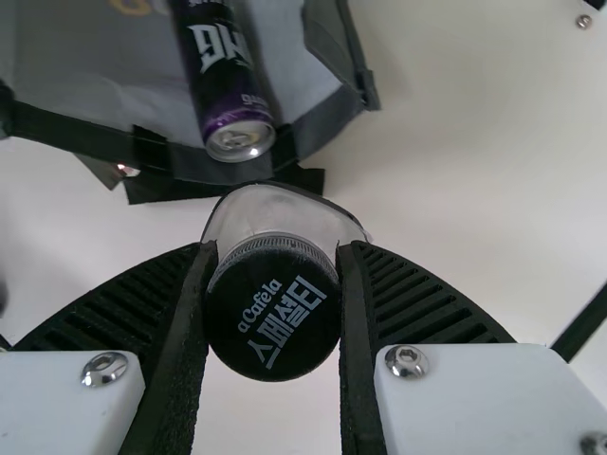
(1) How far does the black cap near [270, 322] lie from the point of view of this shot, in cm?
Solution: 10.0 centimetres
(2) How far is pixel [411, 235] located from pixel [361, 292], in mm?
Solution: 254 millimetres
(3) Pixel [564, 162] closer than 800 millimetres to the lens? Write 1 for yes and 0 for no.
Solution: 1
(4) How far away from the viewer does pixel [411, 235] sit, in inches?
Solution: 13.0 inches
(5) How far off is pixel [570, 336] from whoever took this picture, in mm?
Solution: 315 millimetres
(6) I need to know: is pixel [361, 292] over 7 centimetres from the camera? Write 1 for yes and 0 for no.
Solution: 1
